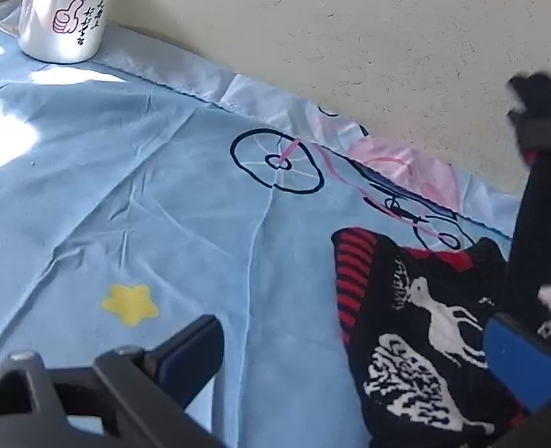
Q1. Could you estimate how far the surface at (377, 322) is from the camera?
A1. Approx. 0.249 metres.

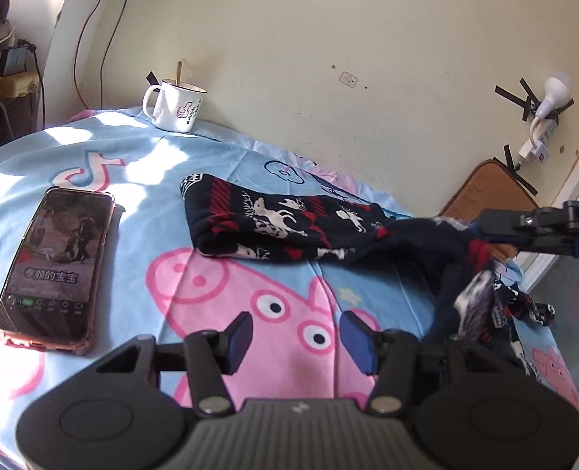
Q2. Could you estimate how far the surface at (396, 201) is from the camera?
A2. Approx. 0.652 metres.

